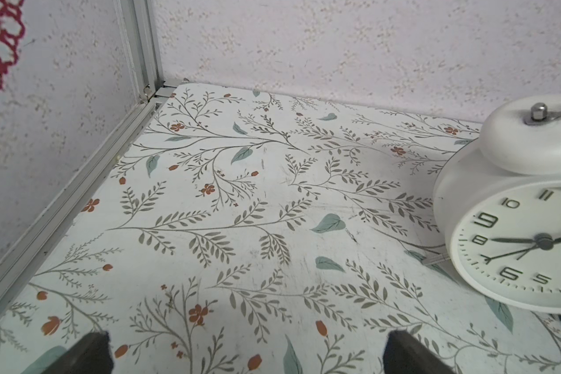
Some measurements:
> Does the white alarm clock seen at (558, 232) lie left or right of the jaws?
right
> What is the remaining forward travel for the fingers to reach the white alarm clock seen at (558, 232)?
7.9 cm
